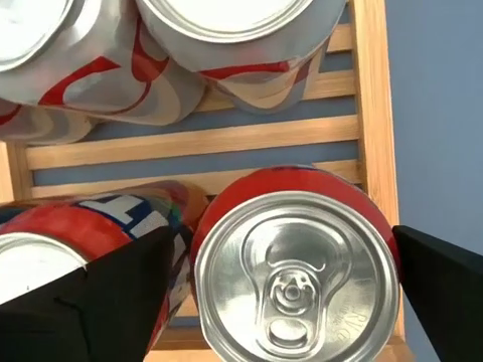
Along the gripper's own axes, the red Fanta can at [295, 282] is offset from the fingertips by 0.2 cm to the right, 0.2 cm down and 2.0 cm back.
